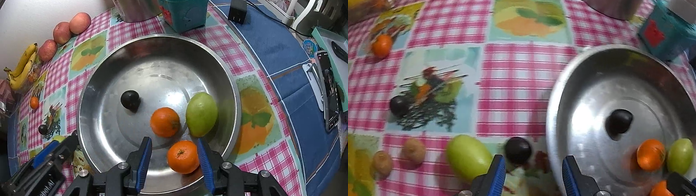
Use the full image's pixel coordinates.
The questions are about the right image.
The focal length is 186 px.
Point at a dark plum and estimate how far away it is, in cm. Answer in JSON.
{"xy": [518, 149], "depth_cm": 16.6}
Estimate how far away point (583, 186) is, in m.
0.085
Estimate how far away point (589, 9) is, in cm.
28.7
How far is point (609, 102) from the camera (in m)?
0.218
